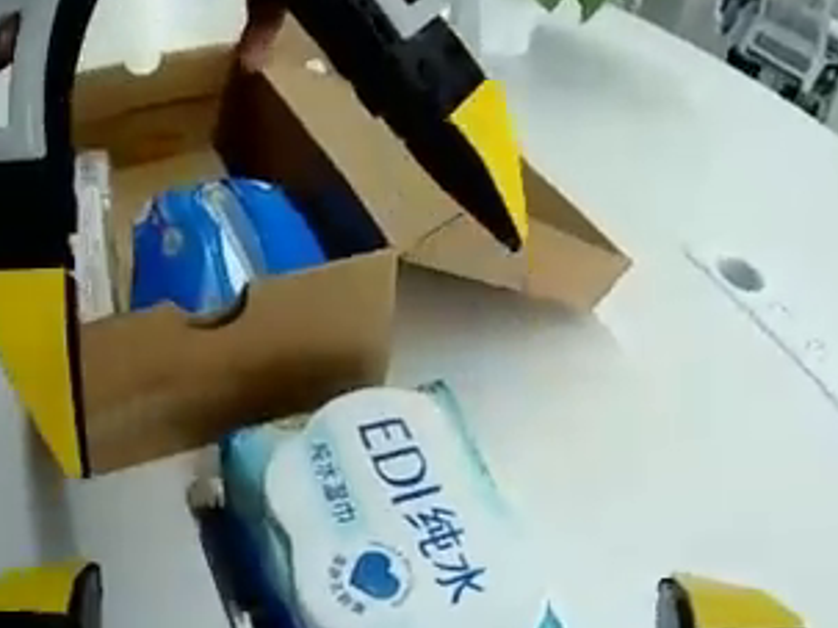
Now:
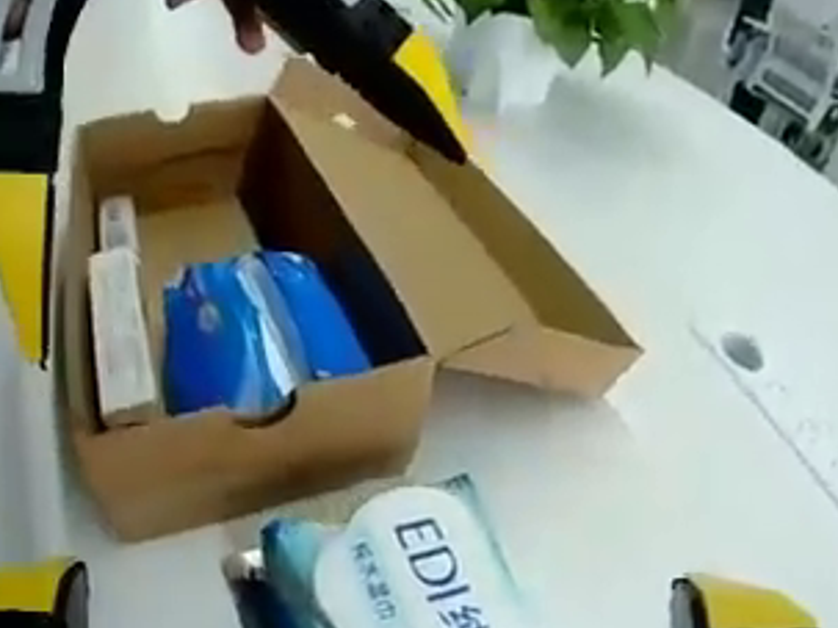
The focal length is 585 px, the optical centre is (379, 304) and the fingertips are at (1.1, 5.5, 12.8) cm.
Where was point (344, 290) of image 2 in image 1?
[312, 210]
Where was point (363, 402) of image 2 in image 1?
[320, 297]
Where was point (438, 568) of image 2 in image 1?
[405, 468]
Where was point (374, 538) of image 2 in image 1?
[334, 437]
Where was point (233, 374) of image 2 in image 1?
[193, 288]
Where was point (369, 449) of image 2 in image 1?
[334, 354]
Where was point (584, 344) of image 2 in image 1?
[558, 237]
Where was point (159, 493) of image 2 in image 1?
[113, 412]
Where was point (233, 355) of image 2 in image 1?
[194, 271]
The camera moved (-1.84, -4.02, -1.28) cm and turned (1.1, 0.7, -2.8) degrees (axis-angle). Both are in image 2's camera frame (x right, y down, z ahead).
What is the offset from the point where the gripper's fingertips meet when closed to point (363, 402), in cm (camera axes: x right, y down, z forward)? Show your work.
Same point in image 1: (320, 297)
Lens distortion: small
Corrected for the turn = (320, 297) rotated by (-1.1, -0.7, 2.8) degrees = (313, 305)
Shift in y = 305 - 402 = -97 px
Pixels from centre = 305 - 304 = 1 px
Depth = (focal length · move down - pixels from centre · move ahead) / shift = (585 · (-4.02) - 1 · (-1.28)) / (-97) = (-2351.7 - (-1.28)) / (-97) = -2350.42 / (-97) = 24.2 cm
Right of the camera = (x - centre x) · depth / focal length = (363 - 379) · 24.2 / 585 = -0.7 cm
Down from the camera = (y - centre y) · depth / focal length = (402 - 304) · 24.2 / 585 = 4.1 cm
Offset = (right, down, depth) - fingertips = (-0.7, 4.1, 24.2) - (1.1, 5.5, 12.8) = (-1.8, -1.4, 11.4) cm
Between the fingers? no
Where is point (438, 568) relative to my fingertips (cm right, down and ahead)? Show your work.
Same point in image 1: (405, 468)
Lens distortion: too large to triangulate
Depth by eye ≈ 20.2 cm
Right of the camera ≈ 2.2 cm
Down from the camera ≈ 9.9 cm
Offset = (right, down, depth) - fingertips = (2.2, 9.9, 20.2) - (1.1, 5.5, 12.8) = (1.1, 4.4, 7.4) cm
Between the fingers? no
